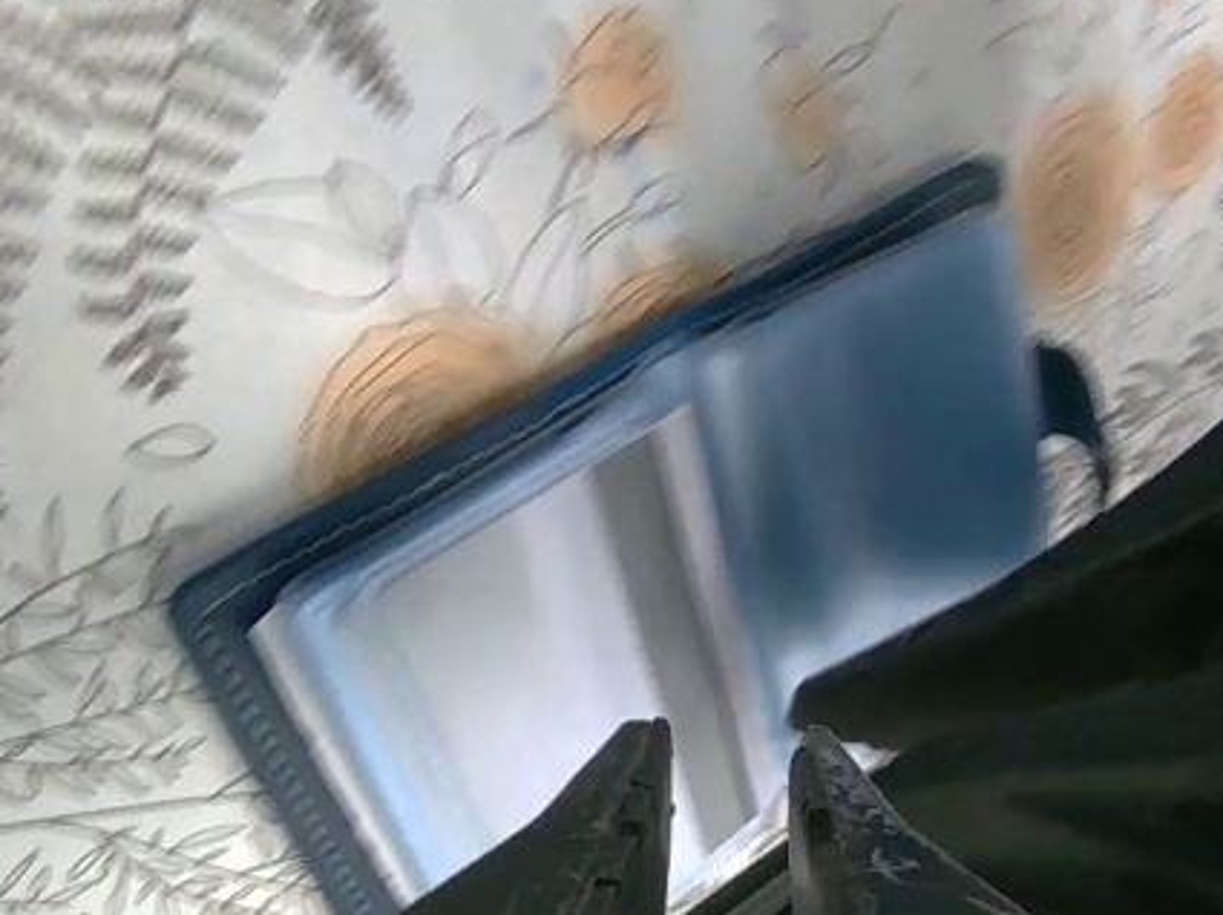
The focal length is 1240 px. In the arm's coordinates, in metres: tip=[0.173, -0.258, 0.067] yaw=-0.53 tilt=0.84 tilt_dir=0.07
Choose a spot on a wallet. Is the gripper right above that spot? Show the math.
Wallet: at (758, 490)
Going straight down, the gripper lands at: (519, 623)
Error right in the image ~ 0.044 m
Error up in the image ~ 0.010 m
Image right, in the arm's axes = (cos(yaw), sin(yaw)) = (cos(-0.53), sin(-0.53)) = (0.863, -0.506)
Image up, in the arm's axes = (-sin(yaw), cos(yaw)) = (0.506, 0.863)
Move = error right * image right + error up * image up = 0.044 * (0.863, -0.506) + 0.010 * (0.506, 0.863) = (0.043, -0.014) m
New position = tip + move = (0.173, -0.258) + (0.043, -0.014) = (0.216, -0.272) m
Length of the move = sqrt(0.043**2 + (-0.014)**2) = 0.045 m
Lined up (within 0.02 m)? 0.045 >= 0.02, so no
